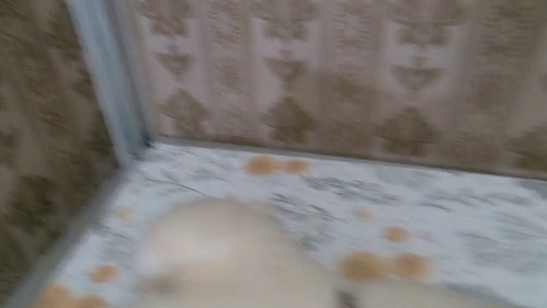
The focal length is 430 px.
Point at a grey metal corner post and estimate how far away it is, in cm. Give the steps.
Location: (97, 36)
Edges: (79, 41), (119, 29)
Apparent size = √((119 − 79)² + (41 − 29)²) = 42 px
Real size ≈ 4.8 cm
Depth = focal length × real size ÷ apparent size = 430 × 4.8 ÷ 42 = 49.1 cm
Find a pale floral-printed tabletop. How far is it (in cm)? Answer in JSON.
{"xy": [519, 212], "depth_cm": 41.2}
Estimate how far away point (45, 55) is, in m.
0.450
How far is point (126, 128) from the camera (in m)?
0.578
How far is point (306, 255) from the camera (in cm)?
26.4
